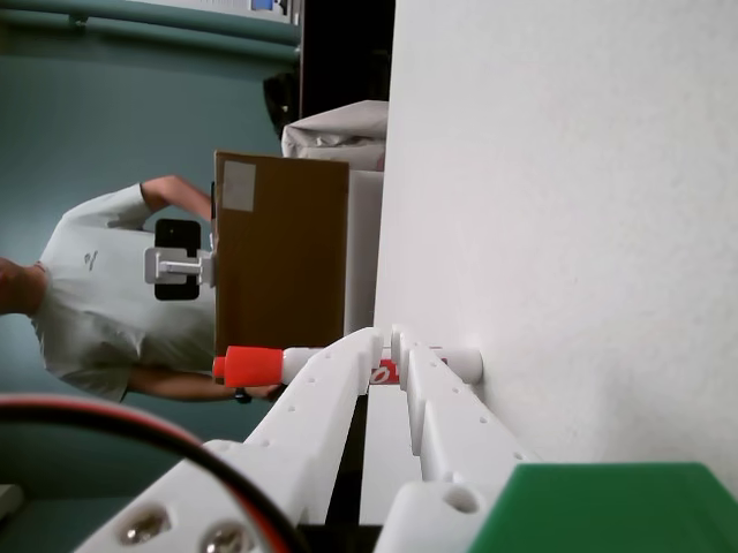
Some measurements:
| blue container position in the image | not in this picture |
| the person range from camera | 1.02 m |
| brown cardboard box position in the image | 279,256 |
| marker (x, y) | 258,366 |
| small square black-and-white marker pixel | not in the image |
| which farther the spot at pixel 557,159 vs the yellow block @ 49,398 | no yellow block visible |
